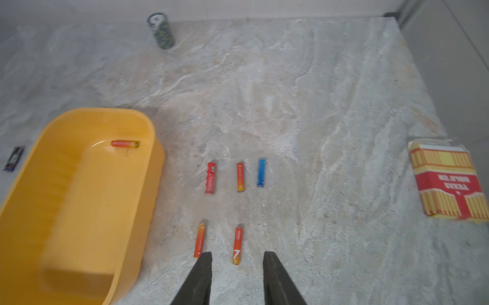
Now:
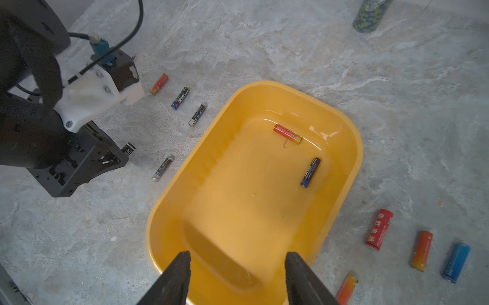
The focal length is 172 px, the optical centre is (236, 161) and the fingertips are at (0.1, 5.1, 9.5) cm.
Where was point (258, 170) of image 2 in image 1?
[108, 184]
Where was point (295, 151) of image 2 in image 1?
[136, 154]
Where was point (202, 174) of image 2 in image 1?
[48, 215]
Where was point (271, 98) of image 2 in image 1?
[92, 122]
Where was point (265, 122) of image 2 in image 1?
[103, 143]
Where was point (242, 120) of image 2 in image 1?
[77, 150]
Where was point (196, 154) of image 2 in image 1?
[13, 197]
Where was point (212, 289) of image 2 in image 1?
out of view
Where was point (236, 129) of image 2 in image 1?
[74, 160]
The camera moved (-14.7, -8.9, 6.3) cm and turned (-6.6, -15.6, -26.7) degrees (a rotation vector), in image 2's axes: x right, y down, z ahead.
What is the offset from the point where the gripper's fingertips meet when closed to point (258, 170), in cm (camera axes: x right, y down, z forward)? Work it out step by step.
Match in image 1: (108, 184)
Lens distortion: small
Without the rotation = (108, 184) rotated by (6.6, 15.6, 26.7) degrees = (175, 121)
Shift in x = 175 − 258 = -83 px
Pixels from centre = 175 − 236 = -61 px
Depth = (focal length × move right − pixels from centre × move ahead) ÷ shift = (172 × (-14.7) − (-61) × 6.3) ÷ (-83) = (-2528.4 − (-384.3)) ÷ (-83) = -2144.1 ÷ (-83) = 25.8 cm
Right of the camera ≈ 3.2 cm
Down from the camera ≈ 1.2 cm
From the fingertips = (right, down, depth) − fingertips = (3.2, 1.2, 25.8) − (0.1, 5.1, 9.5) = (3.1, -3.9, 16.3) cm
If I closed now, would that point be between the fingertips? no
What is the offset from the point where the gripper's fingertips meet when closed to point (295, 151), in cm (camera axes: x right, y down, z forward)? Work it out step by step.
Match in image 1: (136, 154)
Lens distortion: small
Without the rotation = (136, 154) rotated by (6.6, 15.6, 26.7) degrees = (205, 106)
Shift in x = 205 − 295 = -90 px
Pixels from centre = 205 − 236 = -31 px
Depth = (focal length × move right − pixels from centre × move ahead) ÷ shift = (172 × (-14.7) − (-31) × 6.3) ÷ (-90) = (-2528.4 − (-195.3)) ÷ (-90) = -2333.1 ÷ (-90) = 25.9 cm
Right of the camera ≈ 8.8 cm
Down from the camera ≈ -1.3 cm
From the fingertips = (right, down, depth) − fingertips = (8.8, -1.3, 25.9) − (0.1, 5.1, 9.5) = (8.7, -6.4, 16.4) cm
If I closed now, would that point be between the fingertips? no
